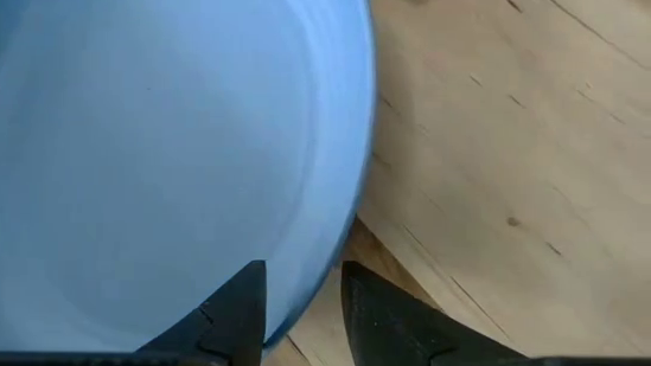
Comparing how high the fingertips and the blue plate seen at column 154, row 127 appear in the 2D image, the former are lower.
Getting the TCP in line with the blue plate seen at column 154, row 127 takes 5.8 centimetres left and 3.5 centimetres up.
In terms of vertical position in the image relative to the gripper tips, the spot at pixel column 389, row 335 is further down.
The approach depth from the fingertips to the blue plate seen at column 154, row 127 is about 5.8 centimetres.
